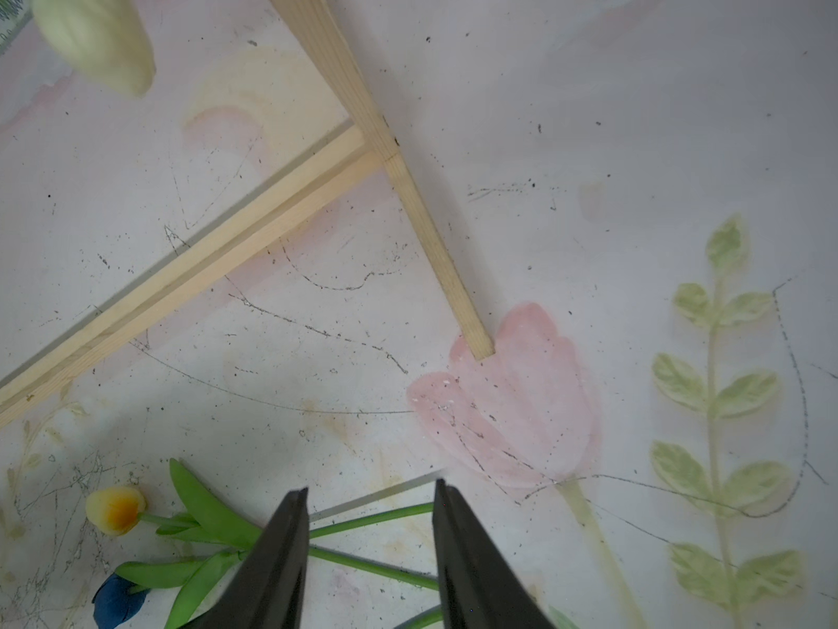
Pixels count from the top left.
Which side would I find the green leaf seen at (677, 378) on relative to my fingers, left or right?
right
Tell me the along-axis distance from the gripper's tips to the green leaf seen at (677, 378). In millimetres, please. Roughly is fine.
~91 mm
